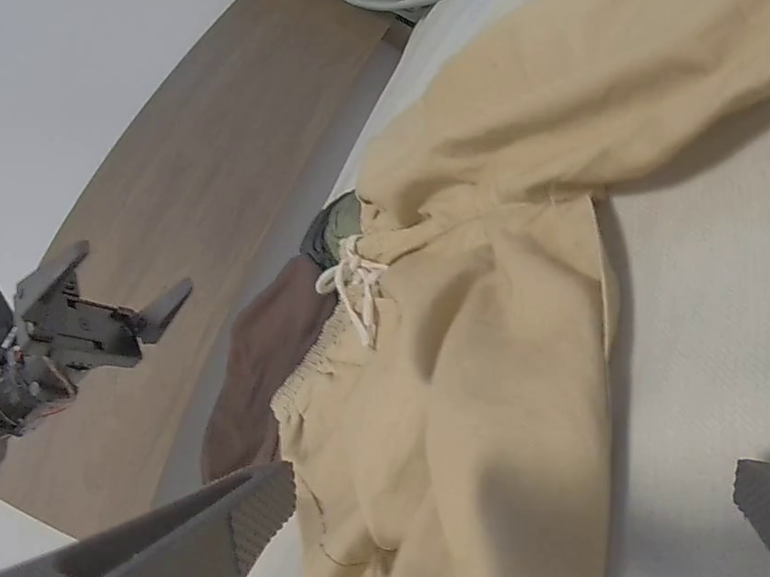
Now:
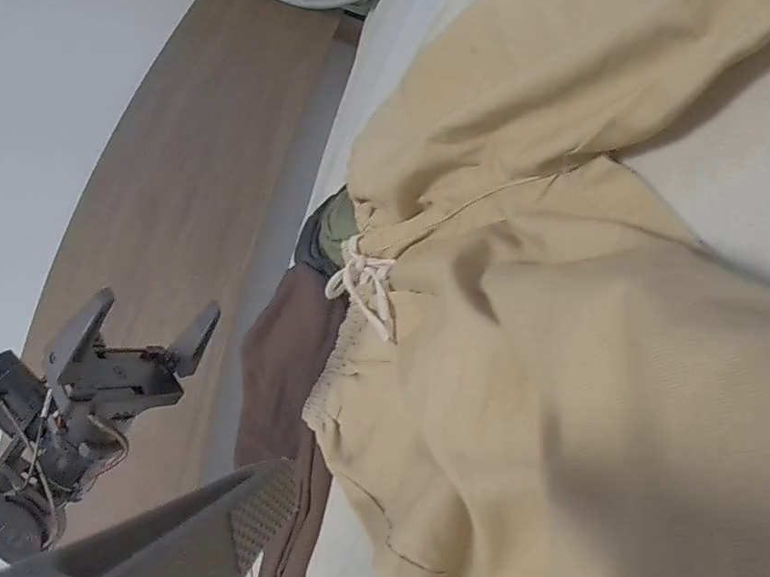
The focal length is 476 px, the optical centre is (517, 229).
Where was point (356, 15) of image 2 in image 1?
[407, 21]
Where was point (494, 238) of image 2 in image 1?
[477, 261]
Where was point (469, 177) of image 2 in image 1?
[466, 194]
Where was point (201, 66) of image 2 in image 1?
[248, 46]
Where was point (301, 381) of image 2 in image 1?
[279, 370]
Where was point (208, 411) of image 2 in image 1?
[192, 385]
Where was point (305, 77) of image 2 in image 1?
[347, 75]
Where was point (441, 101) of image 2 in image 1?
[455, 114]
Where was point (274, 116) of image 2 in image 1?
[310, 107]
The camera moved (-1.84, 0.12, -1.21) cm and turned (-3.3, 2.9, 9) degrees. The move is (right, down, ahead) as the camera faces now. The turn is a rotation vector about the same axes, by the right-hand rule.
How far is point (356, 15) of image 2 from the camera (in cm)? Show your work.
Match in image 1: (407, 21)
Lens distortion: too large to triangulate
Depth by eye ≈ 127.2 cm
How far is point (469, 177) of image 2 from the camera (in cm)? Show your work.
Match in image 1: (466, 194)
Lens distortion: small
Corrected for the turn = (466, 194) rotated by (3.3, -2.9, -9) degrees = (434, 176)
Shift in x = 434 - 469 = -35 px
Pixels from centre = 434 - 517 = -83 px
Depth = (focal length * move right - pixels from centre * move ahead) / shift = (476 * (-1.84) - (-83) * (-1.21)) / (-35) = (-875.84 - 100.43) / (-35) = -976.27 / (-35) = 27.9 cm
